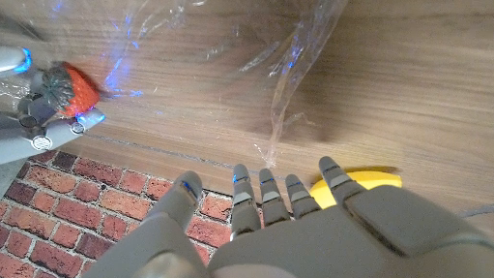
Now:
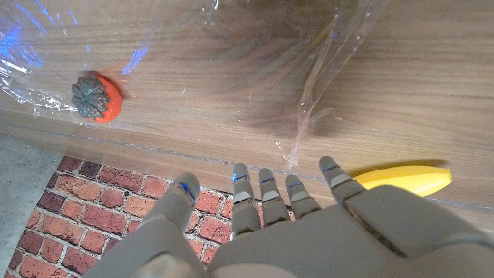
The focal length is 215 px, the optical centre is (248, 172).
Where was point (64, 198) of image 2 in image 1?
[35, 189]
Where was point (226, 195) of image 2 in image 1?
[206, 192]
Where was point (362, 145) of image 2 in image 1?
[325, 150]
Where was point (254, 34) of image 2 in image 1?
[218, 42]
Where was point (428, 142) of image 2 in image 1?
[381, 151]
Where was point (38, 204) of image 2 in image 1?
[5, 195]
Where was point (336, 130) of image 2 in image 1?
[302, 135]
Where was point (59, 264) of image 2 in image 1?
[26, 259]
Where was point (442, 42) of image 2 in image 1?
[379, 64]
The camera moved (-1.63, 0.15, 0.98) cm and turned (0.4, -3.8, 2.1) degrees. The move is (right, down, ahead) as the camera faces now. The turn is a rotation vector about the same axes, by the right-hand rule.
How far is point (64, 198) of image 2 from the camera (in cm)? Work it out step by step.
Same point in image 1: (35, 189)
Lens distortion: small
Corrected for the turn = (35, 189) rotated by (-0.4, 3.8, -2.1) degrees = (62, 197)
Shift in x = 62 - 64 = -2 px, too small to triangulate
Estimated depth ≈ 79.0 cm
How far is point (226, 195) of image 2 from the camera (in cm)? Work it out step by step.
Same point in image 1: (206, 192)
Lens distortion: small
Corrected for the turn = (206, 192) rotated by (-0.4, 3.8, -2.1) degrees = (221, 195)
Shift in x = 221 - 226 = -5 px, too small to triangulate
Estimated depth ≈ 64.9 cm
